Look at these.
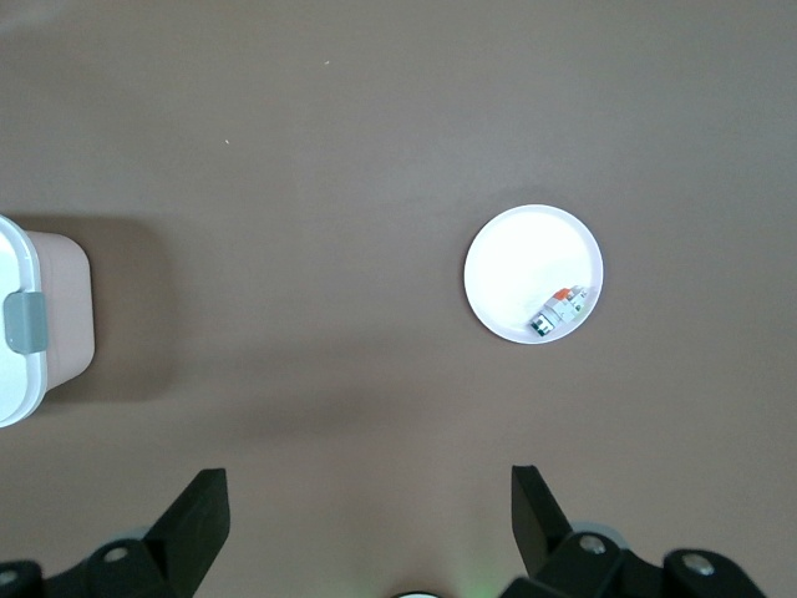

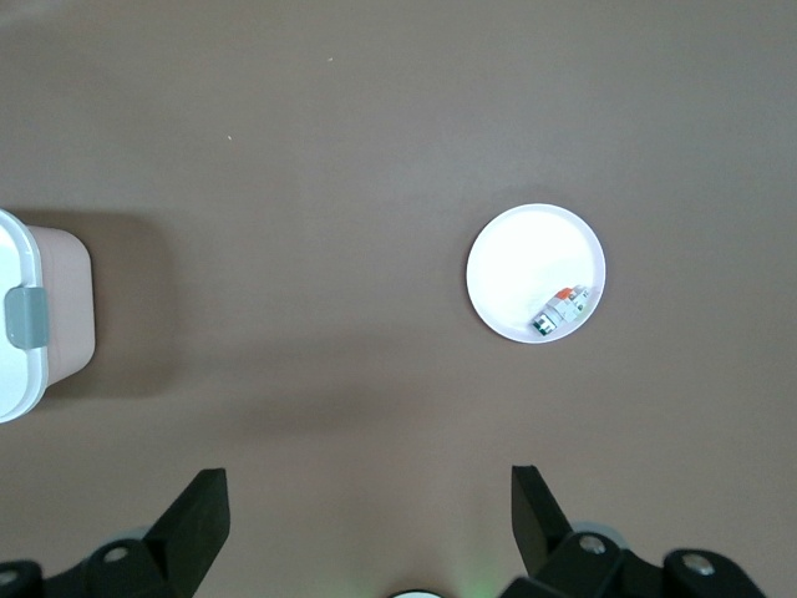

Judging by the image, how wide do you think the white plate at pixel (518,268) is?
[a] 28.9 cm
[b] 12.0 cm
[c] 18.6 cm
c
